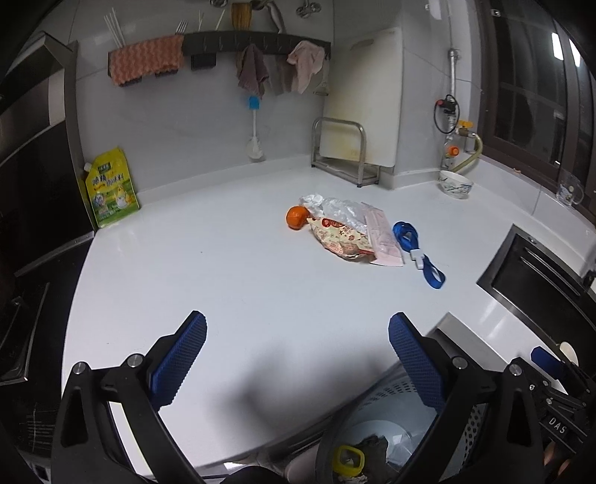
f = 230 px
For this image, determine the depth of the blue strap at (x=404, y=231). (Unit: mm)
352 millimetres.
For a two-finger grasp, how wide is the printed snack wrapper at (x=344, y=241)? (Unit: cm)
4.4 centimetres.
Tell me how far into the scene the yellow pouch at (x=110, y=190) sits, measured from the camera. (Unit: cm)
40.9 centimetres.
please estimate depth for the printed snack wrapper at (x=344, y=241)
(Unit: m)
0.331 metres.
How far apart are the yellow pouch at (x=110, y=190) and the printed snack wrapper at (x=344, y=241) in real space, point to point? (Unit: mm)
553 millimetres.
